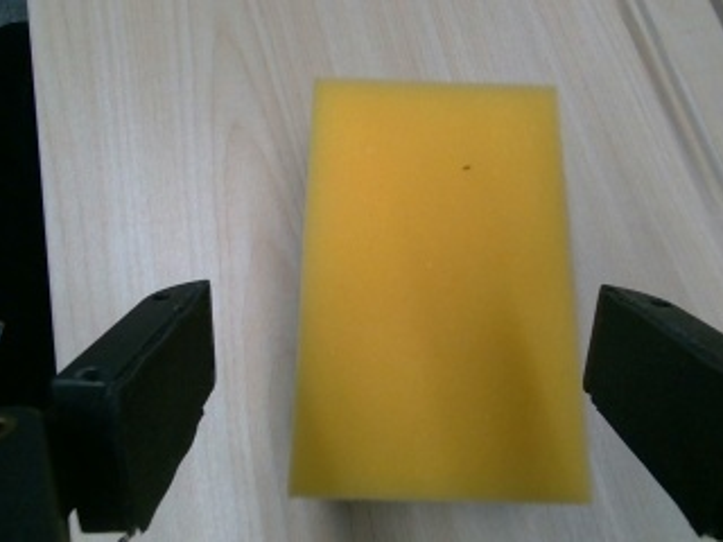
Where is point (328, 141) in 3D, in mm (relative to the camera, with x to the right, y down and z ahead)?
(-9, -35, 134)

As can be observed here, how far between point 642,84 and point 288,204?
135 millimetres

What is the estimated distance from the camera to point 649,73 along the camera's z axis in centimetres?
18.0

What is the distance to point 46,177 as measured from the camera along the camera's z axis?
0.165m

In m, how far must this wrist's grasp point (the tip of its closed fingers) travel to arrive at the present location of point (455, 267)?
0.022

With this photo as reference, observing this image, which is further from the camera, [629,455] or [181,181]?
[181,181]

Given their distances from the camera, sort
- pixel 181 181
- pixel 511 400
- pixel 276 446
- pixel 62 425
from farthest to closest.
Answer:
1. pixel 181 181
2. pixel 276 446
3. pixel 511 400
4. pixel 62 425

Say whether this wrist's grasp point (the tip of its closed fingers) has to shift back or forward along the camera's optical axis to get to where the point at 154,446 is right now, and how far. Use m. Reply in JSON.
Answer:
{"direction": "back", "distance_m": 0.042}

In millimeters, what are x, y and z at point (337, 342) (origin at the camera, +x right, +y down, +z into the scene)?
(-6, 17, 119)

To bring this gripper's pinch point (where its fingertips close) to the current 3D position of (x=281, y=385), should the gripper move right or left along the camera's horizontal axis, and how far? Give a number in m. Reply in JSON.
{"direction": "left", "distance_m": 0.031}

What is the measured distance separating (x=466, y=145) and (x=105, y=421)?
10.8 cm

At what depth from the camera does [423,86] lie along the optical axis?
0.137 metres

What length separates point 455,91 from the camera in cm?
13.8

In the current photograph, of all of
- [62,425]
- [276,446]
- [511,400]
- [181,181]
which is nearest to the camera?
[62,425]

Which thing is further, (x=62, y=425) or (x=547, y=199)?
(x=547, y=199)

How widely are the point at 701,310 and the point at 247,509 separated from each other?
153 mm

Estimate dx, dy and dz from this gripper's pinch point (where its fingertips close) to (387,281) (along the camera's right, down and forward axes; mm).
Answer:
(0, -4, 11)

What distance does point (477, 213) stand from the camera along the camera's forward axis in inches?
5.06

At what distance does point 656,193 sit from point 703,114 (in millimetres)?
38

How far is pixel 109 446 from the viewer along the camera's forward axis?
0.205 ft

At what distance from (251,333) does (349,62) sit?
0.342 feet

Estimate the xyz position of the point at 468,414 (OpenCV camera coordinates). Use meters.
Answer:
(0.025, 0.034, 0.115)

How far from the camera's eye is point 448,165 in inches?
5.19

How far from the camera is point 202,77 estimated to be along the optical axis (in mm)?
177

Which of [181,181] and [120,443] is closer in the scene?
[120,443]

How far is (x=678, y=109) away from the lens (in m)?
0.177

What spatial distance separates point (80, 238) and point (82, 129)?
0.134 feet
